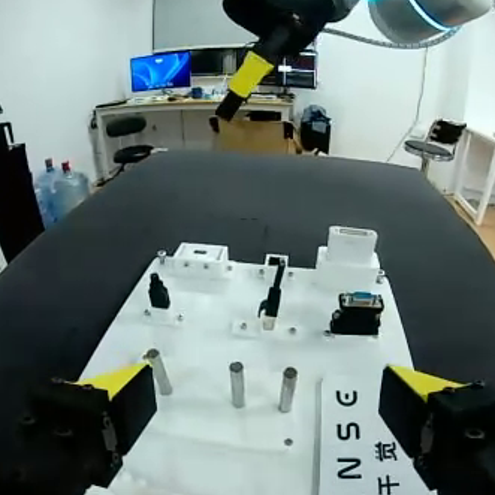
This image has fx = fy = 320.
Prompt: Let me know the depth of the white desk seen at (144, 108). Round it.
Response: 2.18 meters

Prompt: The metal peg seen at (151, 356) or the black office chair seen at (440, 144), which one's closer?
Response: the metal peg

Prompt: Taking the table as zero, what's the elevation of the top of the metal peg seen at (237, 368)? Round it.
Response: 0.05 meters

